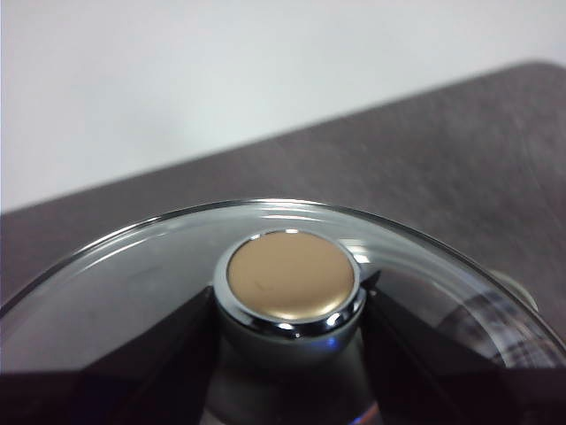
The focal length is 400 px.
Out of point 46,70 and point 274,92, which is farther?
point 274,92

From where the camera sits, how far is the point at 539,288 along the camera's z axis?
1.635ft

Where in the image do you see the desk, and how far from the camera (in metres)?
(424, 159), 0.722 metres

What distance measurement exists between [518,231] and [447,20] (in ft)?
1.477

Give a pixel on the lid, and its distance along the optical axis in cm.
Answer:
(133, 266), 18.2 cm

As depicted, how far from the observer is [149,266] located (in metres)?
0.182

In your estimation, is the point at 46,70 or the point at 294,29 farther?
the point at 294,29

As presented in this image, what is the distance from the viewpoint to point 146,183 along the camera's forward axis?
740 millimetres

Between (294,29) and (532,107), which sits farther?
(532,107)

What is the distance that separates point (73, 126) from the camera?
0.643 meters

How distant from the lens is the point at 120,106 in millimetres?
652

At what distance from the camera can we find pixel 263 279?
11.0 centimetres

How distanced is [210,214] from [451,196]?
20.74 inches

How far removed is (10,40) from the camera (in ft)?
1.810

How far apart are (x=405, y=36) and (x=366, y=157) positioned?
0.246 metres

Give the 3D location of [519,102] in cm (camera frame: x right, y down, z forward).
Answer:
(49.1, -23.6, 86.1)

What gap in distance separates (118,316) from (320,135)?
69.6 cm

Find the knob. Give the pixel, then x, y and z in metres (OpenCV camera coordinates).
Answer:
[291,285], at (0.001, 0.020, 0.109)

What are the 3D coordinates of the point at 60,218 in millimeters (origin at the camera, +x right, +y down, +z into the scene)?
(-388, 9, 684)

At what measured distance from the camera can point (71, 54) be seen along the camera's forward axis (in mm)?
585
